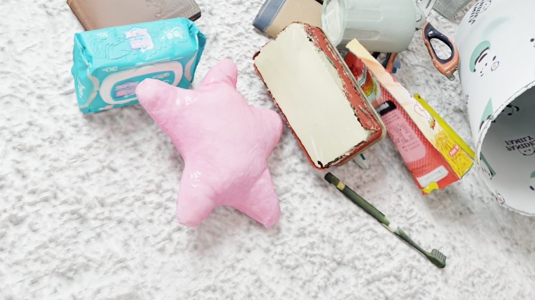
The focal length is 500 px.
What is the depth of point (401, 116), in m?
0.594
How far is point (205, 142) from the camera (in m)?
0.507
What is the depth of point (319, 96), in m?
0.554
